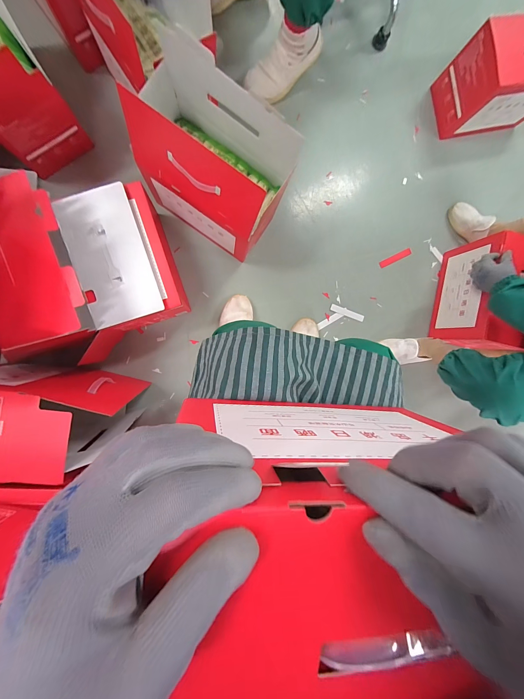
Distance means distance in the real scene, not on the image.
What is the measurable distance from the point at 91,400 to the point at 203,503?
22.87 inches

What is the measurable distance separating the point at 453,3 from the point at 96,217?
55.25 inches

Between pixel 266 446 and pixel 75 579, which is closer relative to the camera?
pixel 75 579

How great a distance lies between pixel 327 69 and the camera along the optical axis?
0.870 m

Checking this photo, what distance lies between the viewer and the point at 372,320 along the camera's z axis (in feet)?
3.034

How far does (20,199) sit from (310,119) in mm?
849

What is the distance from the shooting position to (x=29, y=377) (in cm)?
62.9

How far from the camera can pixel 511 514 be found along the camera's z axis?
104 millimetres

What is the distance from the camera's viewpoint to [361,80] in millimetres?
893

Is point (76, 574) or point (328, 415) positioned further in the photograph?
point (328, 415)

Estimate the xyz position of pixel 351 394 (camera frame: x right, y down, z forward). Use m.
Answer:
(0.127, 0.064, 0.390)

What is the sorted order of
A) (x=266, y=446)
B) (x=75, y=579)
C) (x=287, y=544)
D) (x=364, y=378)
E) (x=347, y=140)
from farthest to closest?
(x=347, y=140) → (x=364, y=378) → (x=266, y=446) → (x=287, y=544) → (x=75, y=579)

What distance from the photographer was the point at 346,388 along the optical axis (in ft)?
1.287

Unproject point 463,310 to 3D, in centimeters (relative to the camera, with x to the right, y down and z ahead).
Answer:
(61.9, -11.9, 84.4)

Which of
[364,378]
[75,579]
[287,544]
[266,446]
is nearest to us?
[75,579]

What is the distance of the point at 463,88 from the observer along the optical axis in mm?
840

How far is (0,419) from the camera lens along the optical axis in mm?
509

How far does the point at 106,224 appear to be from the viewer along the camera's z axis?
2.063 feet

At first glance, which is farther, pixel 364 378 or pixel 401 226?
pixel 401 226

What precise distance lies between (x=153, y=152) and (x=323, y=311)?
0.605m

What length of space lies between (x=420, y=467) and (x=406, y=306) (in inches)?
37.55

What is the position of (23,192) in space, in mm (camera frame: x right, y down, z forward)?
(-444, -291, 511)

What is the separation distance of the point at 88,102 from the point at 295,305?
0.850 meters
